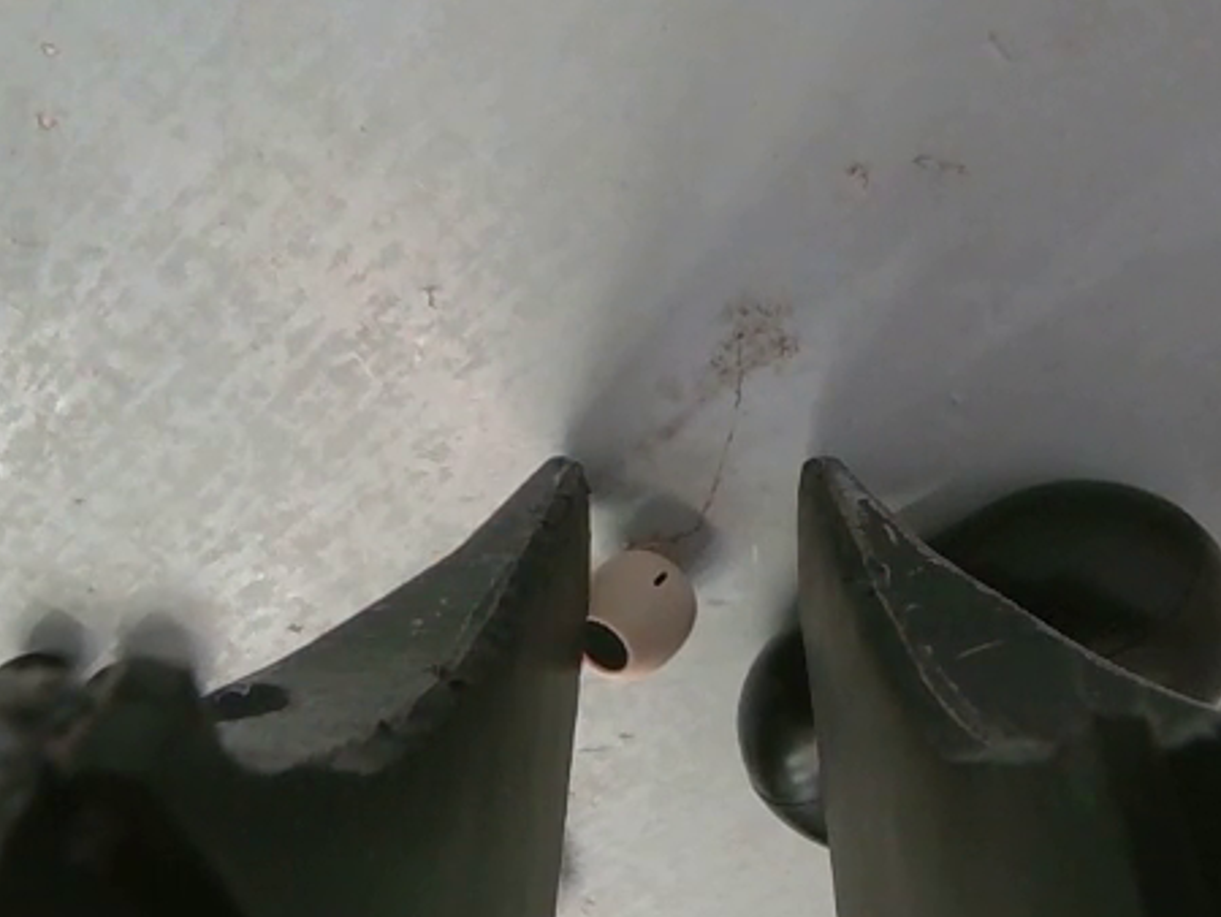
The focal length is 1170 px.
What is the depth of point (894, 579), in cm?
10.1
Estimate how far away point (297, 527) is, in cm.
15.6
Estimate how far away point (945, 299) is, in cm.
13.7
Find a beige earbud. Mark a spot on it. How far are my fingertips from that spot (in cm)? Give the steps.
Where the fingertips would meet: pixel (687, 481), depth ~ 14.9 cm
Beige earbud: pixel (638, 595), depth ~ 15.2 cm
Forward = object depth - fingertip depth = 15.2 - 14.9 = 0.3 cm
Right of the fingertips ~ -0.6 cm
Down from the fingertips ~ 1.5 cm
Distance = sqrt(forward**2 + right**2 + down**2) = sqrt(0.3**2 + (-0.6)**2 + 1.5**2) = 1.6 cm
